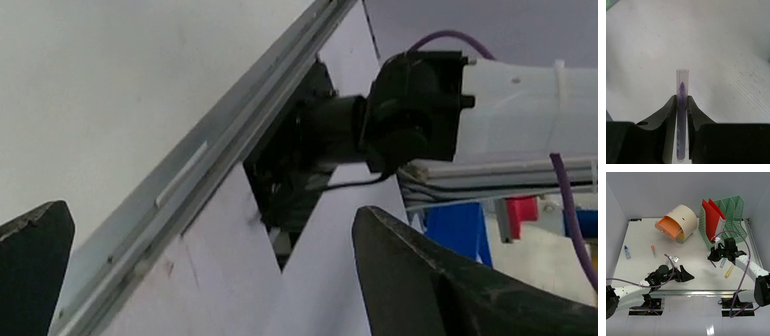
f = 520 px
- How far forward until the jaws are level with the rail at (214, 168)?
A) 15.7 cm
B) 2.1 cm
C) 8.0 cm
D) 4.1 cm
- A) 15.7 cm
